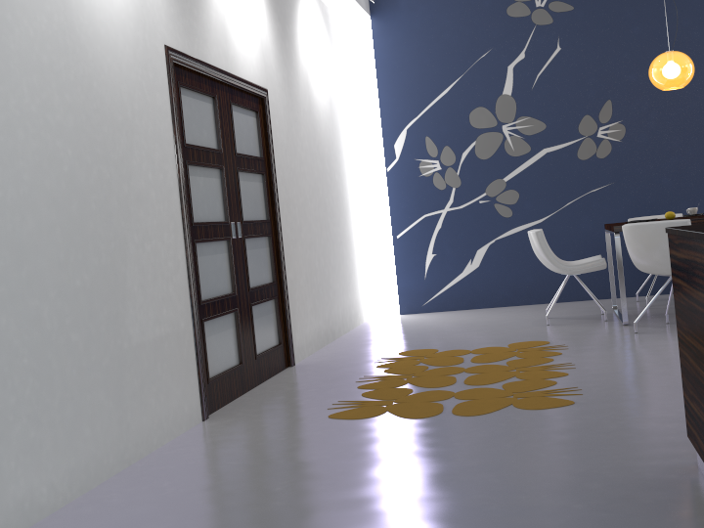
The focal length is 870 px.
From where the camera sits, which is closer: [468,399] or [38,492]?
[38,492]

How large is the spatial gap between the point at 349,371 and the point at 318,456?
85.9 inches

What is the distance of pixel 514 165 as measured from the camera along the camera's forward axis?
8927mm

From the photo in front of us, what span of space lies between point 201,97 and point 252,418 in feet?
6.43

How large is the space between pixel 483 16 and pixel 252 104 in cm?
376

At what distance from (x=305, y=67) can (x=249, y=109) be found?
1.66 meters

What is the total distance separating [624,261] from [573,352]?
3.28 metres

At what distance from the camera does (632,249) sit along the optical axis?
629cm

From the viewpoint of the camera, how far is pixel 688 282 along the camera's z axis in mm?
2756

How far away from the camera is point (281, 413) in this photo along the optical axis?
4.77 m

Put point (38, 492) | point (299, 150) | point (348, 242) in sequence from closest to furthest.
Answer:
1. point (38, 492)
2. point (299, 150)
3. point (348, 242)

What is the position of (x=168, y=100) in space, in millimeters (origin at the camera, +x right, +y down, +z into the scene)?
(-993, -887, 4673)

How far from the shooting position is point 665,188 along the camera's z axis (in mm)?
8622

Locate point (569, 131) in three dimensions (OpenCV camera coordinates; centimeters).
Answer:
(222, -135, 879)

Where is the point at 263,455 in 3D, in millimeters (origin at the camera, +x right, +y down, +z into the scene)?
(-393, 849, 3889)

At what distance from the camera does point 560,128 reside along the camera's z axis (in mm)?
8805

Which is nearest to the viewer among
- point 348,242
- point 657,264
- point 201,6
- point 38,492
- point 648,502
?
point 648,502

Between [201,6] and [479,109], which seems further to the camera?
[479,109]

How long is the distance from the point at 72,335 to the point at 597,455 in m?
2.15

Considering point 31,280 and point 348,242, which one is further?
point 348,242

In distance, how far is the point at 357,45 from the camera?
31.2ft

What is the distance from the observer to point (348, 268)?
8461 mm

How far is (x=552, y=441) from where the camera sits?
11.9 feet
